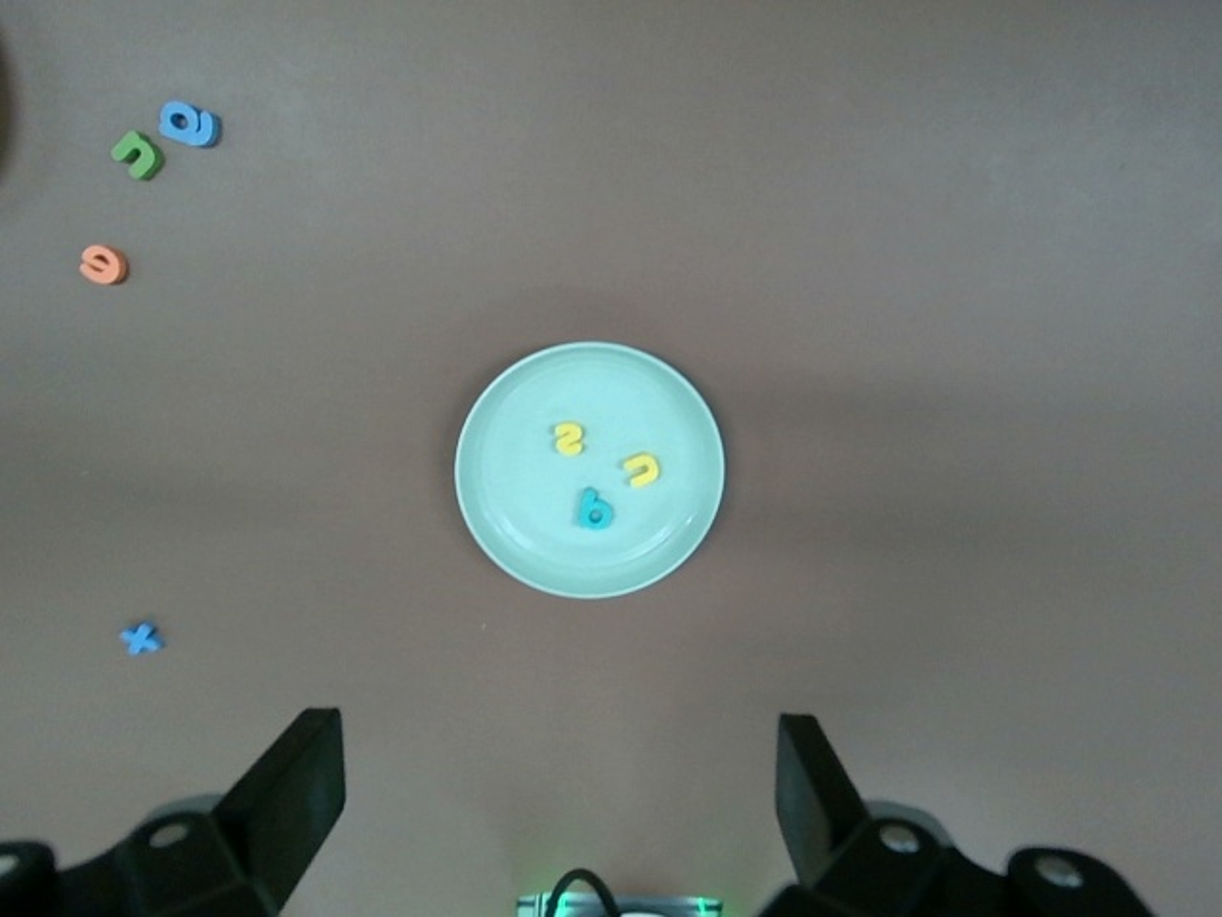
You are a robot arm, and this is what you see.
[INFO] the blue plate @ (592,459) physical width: 0.198 m
